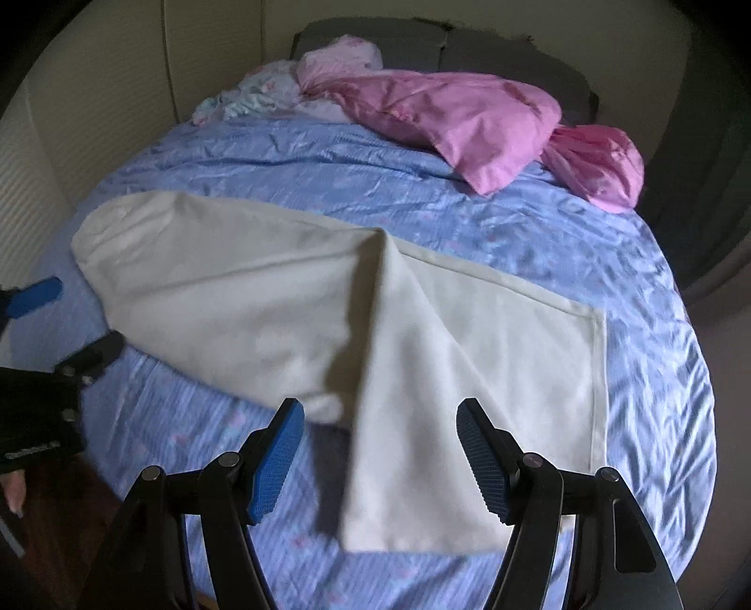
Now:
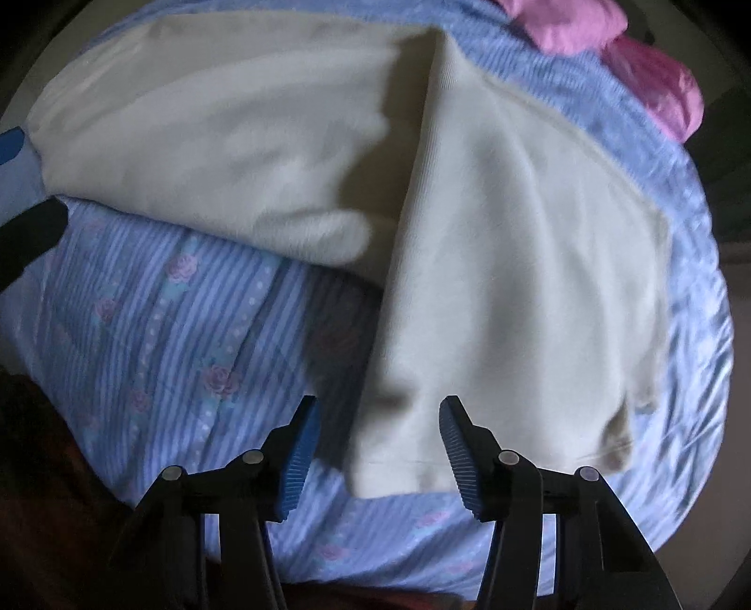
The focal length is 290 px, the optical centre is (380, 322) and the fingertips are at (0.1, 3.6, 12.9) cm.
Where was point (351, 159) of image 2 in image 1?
[331, 358]
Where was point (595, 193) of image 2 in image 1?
[520, 326]
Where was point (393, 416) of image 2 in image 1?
[362, 503]
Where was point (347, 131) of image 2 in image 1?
[327, 336]
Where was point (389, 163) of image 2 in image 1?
[353, 358]
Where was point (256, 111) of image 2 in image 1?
[270, 316]
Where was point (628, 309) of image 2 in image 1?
[555, 412]
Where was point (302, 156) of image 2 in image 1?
[302, 355]
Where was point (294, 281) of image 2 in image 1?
[304, 431]
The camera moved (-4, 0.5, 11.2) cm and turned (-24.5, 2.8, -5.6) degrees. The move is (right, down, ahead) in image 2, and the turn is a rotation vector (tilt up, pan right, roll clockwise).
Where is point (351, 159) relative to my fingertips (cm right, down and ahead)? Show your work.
Match in image 1: (331, 358)
Lens distortion: too large to triangulate
Estimated depth ≈ 13.8 cm
Right of the camera ≈ -1.5 cm
Down from the camera ≈ -8.8 cm
From the fingertips = (right, down, depth) - fingertips = (-1.5, -8.8, 13.8) - (0.1, 3.6, 12.9) = (-1.6, -12.4, 0.9) cm
Would the fingertips close on that exact spot? no
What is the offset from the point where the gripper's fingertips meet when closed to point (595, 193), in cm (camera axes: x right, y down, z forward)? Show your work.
Match in image 1: (520, 326)
Lens distortion: too large to triangulate
Estimated depth ≈ 18.6 cm
Right of the camera ≈ 19.3 cm
Down from the camera ≈ -11.5 cm
From the fingertips = (right, down, depth) - fingertips = (19.3, -11.5, 18.6) - (0.1, 3.6, 12.9) = (19.2, -15.1, 5.7) cm
Would the fingertips close on that exact spot? no
